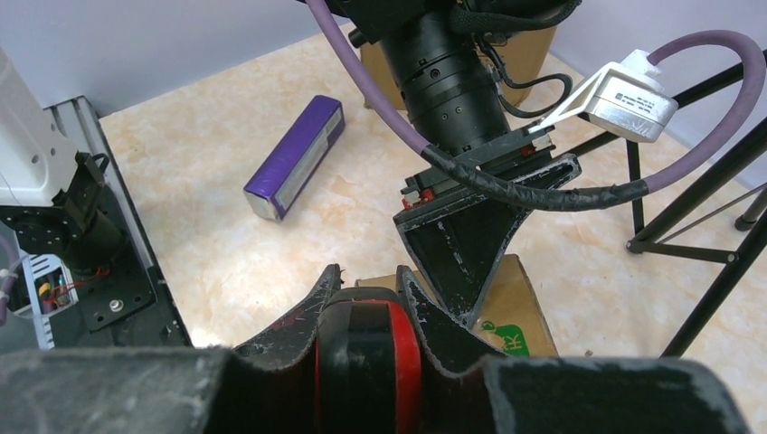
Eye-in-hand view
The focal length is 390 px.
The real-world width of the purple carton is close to 5.9 cm.
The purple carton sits 47.1 cm from the camera.
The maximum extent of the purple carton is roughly 19.1 cm.
